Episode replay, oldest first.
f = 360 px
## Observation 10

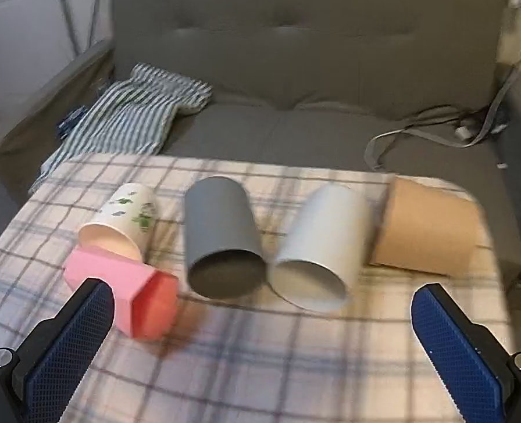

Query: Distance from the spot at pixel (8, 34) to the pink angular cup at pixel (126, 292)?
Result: 168.1 cm
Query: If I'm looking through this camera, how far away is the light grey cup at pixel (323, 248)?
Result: 26.9 cm
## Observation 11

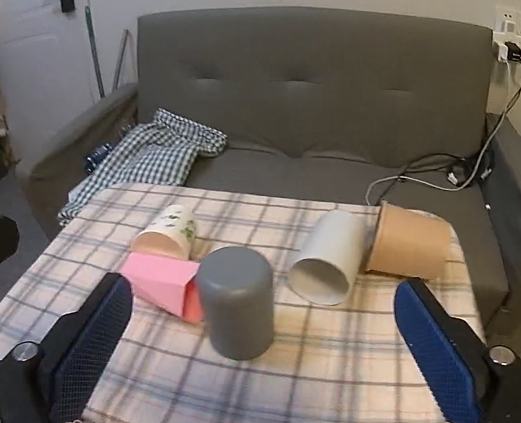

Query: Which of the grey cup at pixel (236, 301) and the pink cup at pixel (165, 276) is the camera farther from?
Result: the pink cup
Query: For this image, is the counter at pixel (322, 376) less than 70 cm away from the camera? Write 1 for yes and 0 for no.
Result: 1
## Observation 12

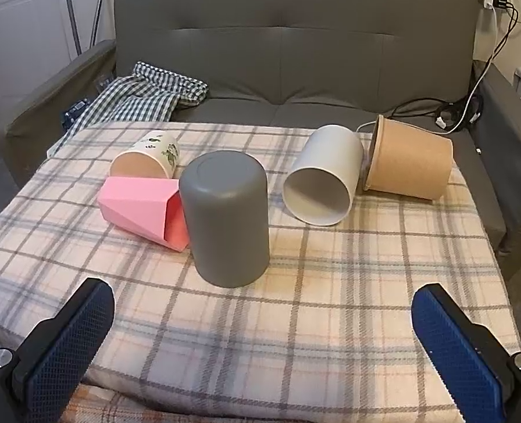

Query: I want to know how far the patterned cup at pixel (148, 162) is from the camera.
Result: 35.5 cm
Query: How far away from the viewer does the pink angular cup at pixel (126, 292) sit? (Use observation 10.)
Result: 25.6 cm
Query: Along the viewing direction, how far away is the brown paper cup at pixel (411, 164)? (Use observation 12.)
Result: 34.3 cm
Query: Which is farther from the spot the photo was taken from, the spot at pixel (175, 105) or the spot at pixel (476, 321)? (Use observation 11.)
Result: the spot at pixel (175, 105)
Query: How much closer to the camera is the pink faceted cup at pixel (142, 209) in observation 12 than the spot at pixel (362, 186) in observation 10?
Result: 10.2 cm
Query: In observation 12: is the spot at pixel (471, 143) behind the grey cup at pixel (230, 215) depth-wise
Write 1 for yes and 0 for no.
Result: 1
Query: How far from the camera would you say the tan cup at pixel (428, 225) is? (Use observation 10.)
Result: 27.6 cm
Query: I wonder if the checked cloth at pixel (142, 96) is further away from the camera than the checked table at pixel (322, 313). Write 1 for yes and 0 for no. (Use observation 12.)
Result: 1
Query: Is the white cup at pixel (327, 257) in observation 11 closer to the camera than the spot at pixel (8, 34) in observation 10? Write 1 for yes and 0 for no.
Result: 1
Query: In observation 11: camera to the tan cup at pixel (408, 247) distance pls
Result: 37.3 cm
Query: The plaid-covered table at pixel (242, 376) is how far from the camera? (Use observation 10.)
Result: 26.5 cm
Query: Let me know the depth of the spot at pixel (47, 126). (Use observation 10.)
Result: 85.5 cm
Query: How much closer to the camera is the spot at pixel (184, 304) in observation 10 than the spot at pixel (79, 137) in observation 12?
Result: 20.1 cm
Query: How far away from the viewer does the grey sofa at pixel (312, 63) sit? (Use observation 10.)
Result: 87.3 cm
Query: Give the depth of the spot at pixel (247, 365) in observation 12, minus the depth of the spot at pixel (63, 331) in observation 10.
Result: 17.3 cm
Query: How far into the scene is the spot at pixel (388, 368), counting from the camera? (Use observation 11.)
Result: 31.6 cm
